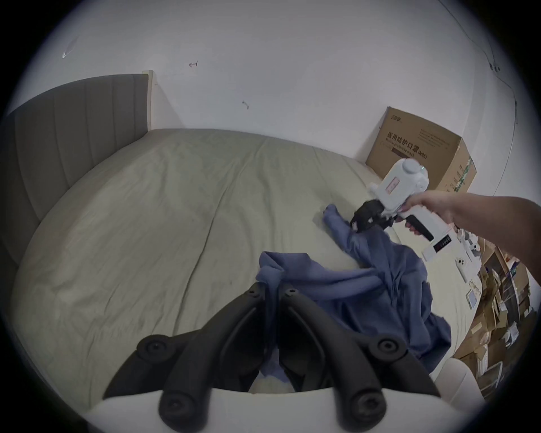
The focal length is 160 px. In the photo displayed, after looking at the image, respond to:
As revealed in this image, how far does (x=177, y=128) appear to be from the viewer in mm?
769

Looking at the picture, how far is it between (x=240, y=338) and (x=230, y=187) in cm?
34.5

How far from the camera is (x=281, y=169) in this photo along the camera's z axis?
1.701 feet

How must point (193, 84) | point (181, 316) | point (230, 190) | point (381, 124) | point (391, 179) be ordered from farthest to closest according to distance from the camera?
point (381, 124), point (193, 84), point (230, 190), point (391, 179), point (181, 316)

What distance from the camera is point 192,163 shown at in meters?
0.431

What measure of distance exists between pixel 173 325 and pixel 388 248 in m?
0.352

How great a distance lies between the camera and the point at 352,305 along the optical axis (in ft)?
0.648

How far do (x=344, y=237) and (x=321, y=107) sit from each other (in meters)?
0.871

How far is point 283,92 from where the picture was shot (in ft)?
2.371

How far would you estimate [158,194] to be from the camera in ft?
0.972

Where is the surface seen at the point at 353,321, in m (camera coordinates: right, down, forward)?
(0.118, 0.148, 0.176)

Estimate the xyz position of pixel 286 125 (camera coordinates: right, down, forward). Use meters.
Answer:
(0.098, -0.548, 0.858)

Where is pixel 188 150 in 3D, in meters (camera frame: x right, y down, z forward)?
(-0.301, -0.243, 0.506)

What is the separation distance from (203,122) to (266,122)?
0.372 metres

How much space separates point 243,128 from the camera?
33.30 inches

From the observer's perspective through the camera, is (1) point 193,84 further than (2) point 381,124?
No

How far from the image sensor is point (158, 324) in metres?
0.131

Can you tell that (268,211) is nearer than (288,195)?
Yes

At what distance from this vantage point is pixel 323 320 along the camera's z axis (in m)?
0.063

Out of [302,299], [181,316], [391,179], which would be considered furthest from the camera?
[391,179]

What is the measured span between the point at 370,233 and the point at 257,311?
28.3 centimetres

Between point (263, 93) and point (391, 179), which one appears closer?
point (391, 179)

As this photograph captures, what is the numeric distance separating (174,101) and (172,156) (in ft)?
1.805
